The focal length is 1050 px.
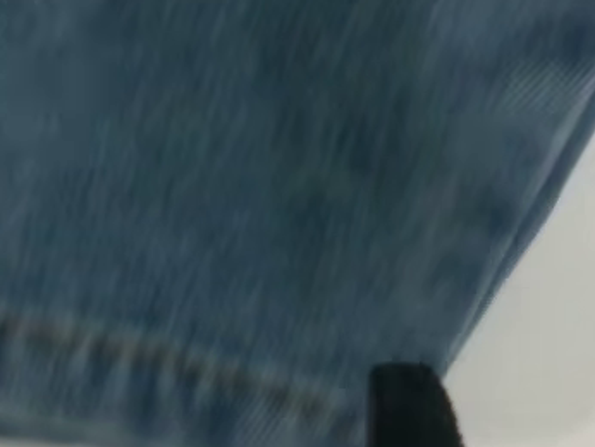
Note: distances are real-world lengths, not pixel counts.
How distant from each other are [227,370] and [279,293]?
0.016 metres

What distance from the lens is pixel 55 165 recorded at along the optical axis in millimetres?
159

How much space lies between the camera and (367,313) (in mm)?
173

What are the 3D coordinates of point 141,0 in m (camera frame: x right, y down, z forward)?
(-0.023, -0.033, 0.154)

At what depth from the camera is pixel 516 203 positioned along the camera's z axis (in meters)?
0.173

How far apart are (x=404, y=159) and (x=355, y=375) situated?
3.7 cm

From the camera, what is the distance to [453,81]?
6.50 inches

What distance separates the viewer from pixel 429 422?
11.0 centimetres

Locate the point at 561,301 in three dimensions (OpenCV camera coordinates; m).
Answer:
(0.045, 0.014, 0.186)

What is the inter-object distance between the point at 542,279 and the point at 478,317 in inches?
0.52

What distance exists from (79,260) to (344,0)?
0.057 m

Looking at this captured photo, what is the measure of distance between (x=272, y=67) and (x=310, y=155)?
0.60 inches

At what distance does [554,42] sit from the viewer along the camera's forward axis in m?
0.167

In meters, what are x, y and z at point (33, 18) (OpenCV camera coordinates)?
(-0.038, -0.030, 0.151)

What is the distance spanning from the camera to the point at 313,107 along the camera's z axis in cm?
16.4

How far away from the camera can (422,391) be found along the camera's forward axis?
119mm

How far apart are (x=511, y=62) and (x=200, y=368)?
0.229 feet

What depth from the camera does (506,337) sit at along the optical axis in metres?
0.186
